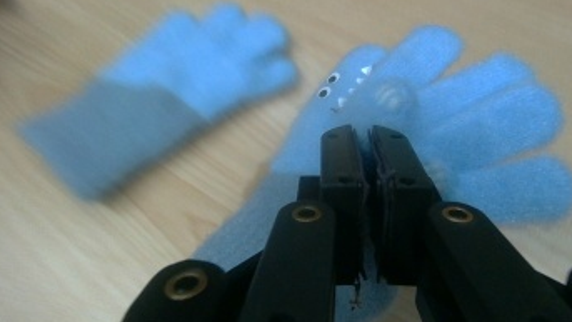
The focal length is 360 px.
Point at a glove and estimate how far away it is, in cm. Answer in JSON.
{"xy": [205, 64], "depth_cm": 18.7}
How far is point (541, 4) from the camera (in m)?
0.216
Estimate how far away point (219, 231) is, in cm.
16.0
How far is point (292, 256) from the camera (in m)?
0.061
